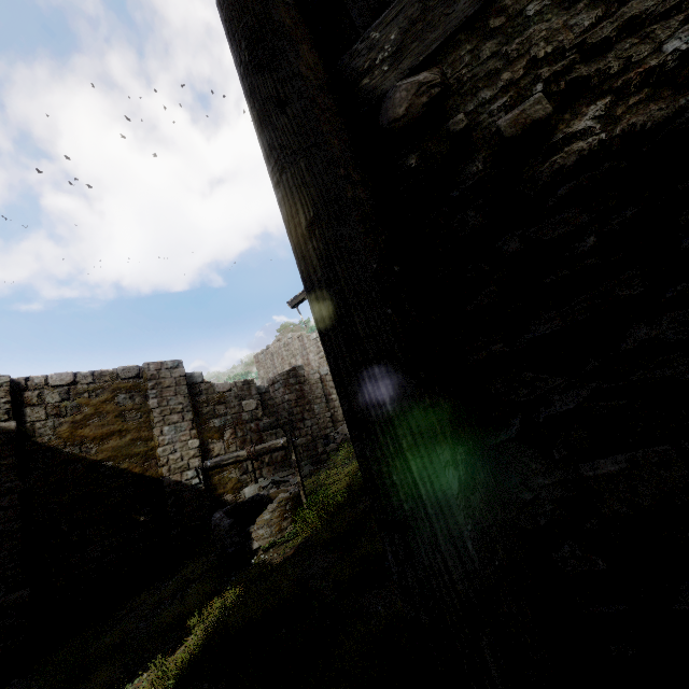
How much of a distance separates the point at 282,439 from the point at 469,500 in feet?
23.9

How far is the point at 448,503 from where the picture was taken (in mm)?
1221

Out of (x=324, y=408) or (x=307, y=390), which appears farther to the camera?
(x=324, y=408)

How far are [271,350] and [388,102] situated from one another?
35180 millimetres

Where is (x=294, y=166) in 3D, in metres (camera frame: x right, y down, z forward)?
(-0.25, -0.88, 1.70)

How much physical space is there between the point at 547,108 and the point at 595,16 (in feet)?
1.41

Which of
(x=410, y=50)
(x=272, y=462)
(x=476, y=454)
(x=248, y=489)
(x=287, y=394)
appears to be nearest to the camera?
(x=476, y=454)

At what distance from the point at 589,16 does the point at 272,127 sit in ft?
4.74

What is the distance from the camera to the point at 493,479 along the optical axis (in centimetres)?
132

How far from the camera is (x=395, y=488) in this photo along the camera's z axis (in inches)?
49.9

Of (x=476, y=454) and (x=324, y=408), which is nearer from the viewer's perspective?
(x=476, y=454)

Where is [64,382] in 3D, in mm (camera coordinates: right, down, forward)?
(-8840, 1205, 10859)

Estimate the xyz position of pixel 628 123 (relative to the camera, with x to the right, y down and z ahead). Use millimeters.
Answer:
(1082, -843, 1313)

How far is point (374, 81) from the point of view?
1862 millimetres

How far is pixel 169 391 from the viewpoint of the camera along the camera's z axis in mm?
12391

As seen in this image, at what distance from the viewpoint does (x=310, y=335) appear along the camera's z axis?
31.0 metres

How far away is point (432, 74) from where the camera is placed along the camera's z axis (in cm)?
166

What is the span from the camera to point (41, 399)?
34.2 ft

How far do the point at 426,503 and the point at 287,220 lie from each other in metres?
1.42

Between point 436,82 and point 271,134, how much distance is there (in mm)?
848

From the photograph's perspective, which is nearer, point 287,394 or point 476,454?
point 476,454

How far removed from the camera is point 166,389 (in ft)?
40.5

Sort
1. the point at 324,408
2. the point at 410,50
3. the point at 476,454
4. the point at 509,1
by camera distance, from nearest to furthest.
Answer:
the point at 476,454 → the point at 509,1 → the point at 410,50 → the point at 324,408
